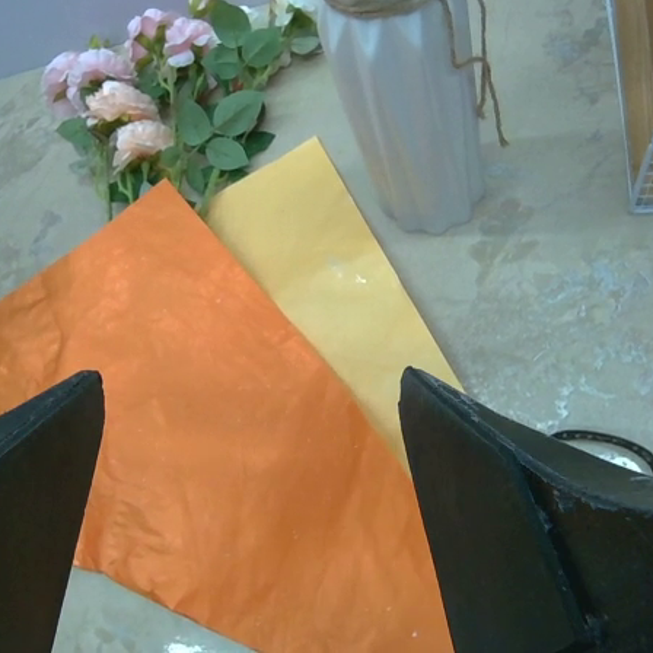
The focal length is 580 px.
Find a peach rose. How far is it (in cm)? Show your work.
Position in the image: (142, 139)
Edge pixels: (115, 151), (168, 126)
Apparent span = √((168 - 115)² + (151 - 126)²) = 59 px
Actual span ≈ 5.7 cm
Distance from the camera = focal length × actual span / apparent span = 580 × 5.7 / 59 = 56.0 cm
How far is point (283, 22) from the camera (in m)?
0.54
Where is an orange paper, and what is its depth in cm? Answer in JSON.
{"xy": [251, 506], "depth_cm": 41.2}
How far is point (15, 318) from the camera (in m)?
0.49
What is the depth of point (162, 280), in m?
0.50
